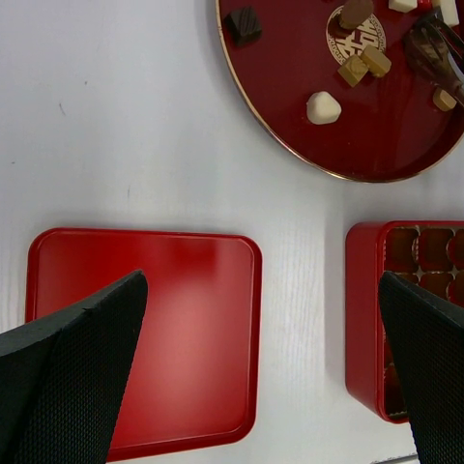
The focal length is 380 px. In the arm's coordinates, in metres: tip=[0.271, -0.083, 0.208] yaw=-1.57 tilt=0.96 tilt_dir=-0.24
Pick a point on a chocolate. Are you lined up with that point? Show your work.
Chocolate: pixel (243, 23)
Going straight down, the gripper lands at: (191, 263)
Gap right in the picture: about 0.038 m
Gap up in the picture: about 0.209 m
Picture right, in the arm's axes = (cos(yaw), sin(yaw)) = (cos(-1.57), sin(-1.57)) = (0.001, -1.000)
Picture up, in the arm's axes = (-sin(yaw), cos(yaw)) = (1.000, 0.001)
Move = gap right * picture right + gap up * picture up = 0.038 * (0.001, -1.000) + 0.209 * (1.000, 0.001) = (0.209, -0.038) m
New position = tip + move = (0.271, -0.083) + (0.209, -0.038) = (0.480, -0.121) m
Length of the move = sqrt(0.209^2 + (-0.038)^2) = 0.212 m
Lined up (within 0.02 m)? 0.212 >= 0.02, so no
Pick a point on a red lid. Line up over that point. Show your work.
Red lid: pixel (190, 391)
Going straight down, the gripper lands at: (191, 263)
Gap right in the picture: about 0.001 m
Gap up in the picture: about -0.111 m
Picture right, in the arm's axes = (cos(yaw), sin(yaw)) = (cos(-1.57), sin(-1.57)) = (0.001, -1.000)
Picture up, in the arm's axes = (-sin(yaw), cos(yaw)) = (1.000, 0.001)
Move = gap right * picture right + gap up * picture up = 0.001 * (0.001, -1.000) + (-0.111) * (1.000, 0.001) = (-0.111, -0.001) m
New position = tip + move = (0.271, -0.083) + (-0.111, -0.001) = (0.160, -0.084) m
Length of the move = sqrt((-0.111)^2 + (-0.001)^2) = 0.111 m
Lined up already (within 0.02 m)? 0.111 >= 0.02, so no
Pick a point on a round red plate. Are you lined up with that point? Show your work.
Round red plate: pixel (391, 134)
Going straight down, the gripper lands at: (191, 263)
Gap right in the picture: about 0.203 m
Gap up in the picture: about 0.133 m
Picture right, in the arm's axes = (cos(yaw), sin(yaw)) = (cos(-1.57), sin(-1.57)) = (0.001, -1.000)
Picture up, in the arm's axes = (-sin(yaw), cos(yaw)) = (1.000, 0.001)
Move = gap right * picture right + gap up * picture up = 0.203 * (0.001, -1.000) + 0.133 * (1.000, 0.001) = (0.133, -0.203) m
New position = tip + move = (0.271, -0.083) + (0.133, -0.203) = (0.404, -0.286) m
Length of the move = sqrt(0.133^2 + (-0.203)^2) = 0.243 m
Lined up (within 0.02 m)? 0.243 >= 0.02, so no
